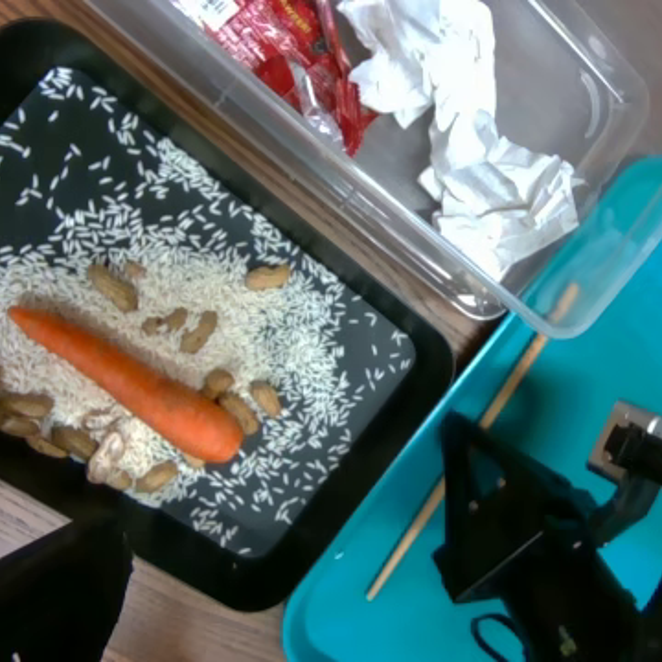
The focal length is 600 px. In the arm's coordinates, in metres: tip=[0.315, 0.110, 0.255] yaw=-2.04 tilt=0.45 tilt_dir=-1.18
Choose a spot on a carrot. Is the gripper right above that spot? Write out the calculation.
Carrot: pixel (184, 416)
Spot straight below the gripper: (276, 338)
Offset right in the picture ≈ -0.049 m
Offset up in the picture ≈ -0.035 m
Picture right, in the arm's axes = (cos(yaw), sin(yaw)) = (cos(-2.04), sin(-2.04)) = (-0.452, -0.892)
Picture up, in the arm's axes = (-sin(yaw), cos(yaw)) = (0.892, -0.452)
Move = offset right × picture right + offset up × picture up = -0.049 × (-0.452, -0.892) + (-0.035) × (0.892, -0.452) = (-0.009, 0.060) m
Target = tip + move = (0.315, 0.110) + (-0.009, 0.060) = (0.306, 0.170) m
Length of the move = √((-0.009)² + 0.060²) = 0.061 m
Lined up (within 0.02 m)? 0.061 ≥ 0.02, so no
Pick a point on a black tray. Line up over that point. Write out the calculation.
Black tray: pixel (34, 46)
Spot straight below the gripper: (276, 338)
Offset right in the picture ≈ -0.113 m
Offset up in the picture ≈ 0.145 m
Picture right, in the arm's axes = (cos(yaw), sin(yaw)) = (cos(-2.04), sin(-2.04)) = (-0.452, -0.892)
Picture up, in the arm's axes = (-sin(yaw), cos(yaw)) = (0.892, -0.452)
Move = offset right × picture right + offset up × picture up = -0.113 × (-0.452, -0.892) + 0.145 × (0.892, -0.452) = (0.180, 0.035) m
Target = tip + move = (0.315, 0.110) + (0.180, 0.035) = (0.495, 0.145) m
Length of the move = √(0.180² + 0.035²) = 0.183 m
Already lined up (within 0.02 m)? 0.183 ≥ 0.02, so no
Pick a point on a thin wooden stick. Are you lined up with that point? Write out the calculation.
Thin wooden stick: pixel (565, 302)
Spot straight below the gripper: (276, 338)
Offset right in the picture ≈ 0.141 m
Offset up in the picture ≈ 0.024 m
Picture right, in the arm's axes = (cos(yaw), sin(yaw)) = (cos(-2.04), sin(-2.04)) = (-0.452, -0.892)
Picture up, in the arm's axes = (-sin(yaw), cos(yaw)) = (0.892, -0.452)
Move = offset right × picture right + offset up × picture up = 0.141 × (-0.452, -0.892) + 0.024 × (0.892, -0.452) = (-0.042, -0.137) m
Target = tip + move = (0.315, 0.110) + (-0.042, -0.137) = (0.273, -0.027) m
Length of the move = √((-0.042)² + (-0.137)²) = 0.143 m
Lined up (within 0.02 m)? 0.143 ≥ 0.02, so no
